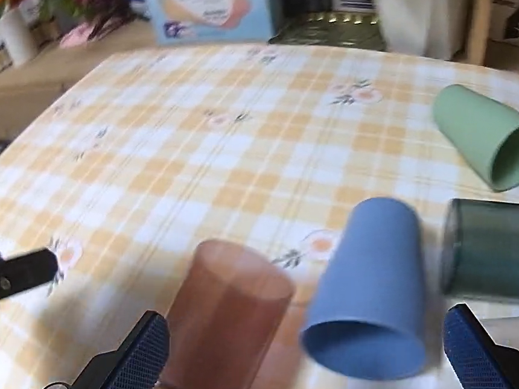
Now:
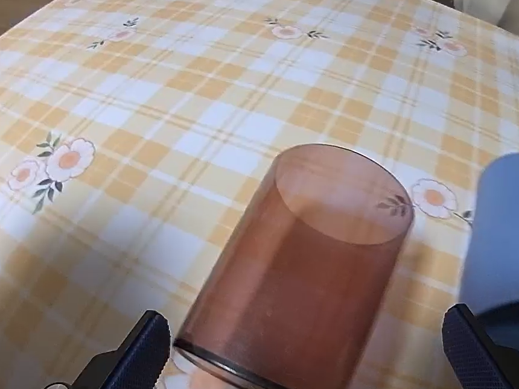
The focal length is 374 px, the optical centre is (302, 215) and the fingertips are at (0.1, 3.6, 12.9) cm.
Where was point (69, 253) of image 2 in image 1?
[71, 321]
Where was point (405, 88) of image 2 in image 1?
[311, 152]
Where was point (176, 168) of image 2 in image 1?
[136, 253]
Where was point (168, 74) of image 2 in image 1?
[130, 177]
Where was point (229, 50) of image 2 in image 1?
[174, 148]
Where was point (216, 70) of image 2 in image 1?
[164, 169]
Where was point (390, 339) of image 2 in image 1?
[281, 360]
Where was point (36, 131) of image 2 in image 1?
[42, 235]
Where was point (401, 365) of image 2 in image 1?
[288, 378]
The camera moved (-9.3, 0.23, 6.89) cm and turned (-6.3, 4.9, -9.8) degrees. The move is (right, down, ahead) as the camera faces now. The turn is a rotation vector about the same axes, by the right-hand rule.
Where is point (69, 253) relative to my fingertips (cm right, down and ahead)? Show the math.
In image 1: (71, 321)
Lens distortion: too large to triangulate
Depth ≈ 17.7 cm
Right of the camera ≈ -12.9 cm
Down from the camera ≈ 2.1 cm
Offset = (right, down, depth) - fingertips = (-12.9, 2.1, 17.7) - (0.1, 3.6, 12.9) = (-13.0, -1.5, 4.8) cm
Would the fingertips close on that exact spot? no
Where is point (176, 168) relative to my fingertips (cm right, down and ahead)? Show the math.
In image 1: (136, 253)
Lens distortion: too large to triangulate
Depth ≈ 21.8 cm
Right of the camera ≈ -7.7 cm
Down from the camera ≈ -2.9 cm
Offset = (right, down, depth) - fingertips = (-7.7, -2.9, 21.8) - (0.1, 3.6, 12.9) = (-7.8, -6.5, 8.9) cm
Would the fingertips close on that exact spot? no
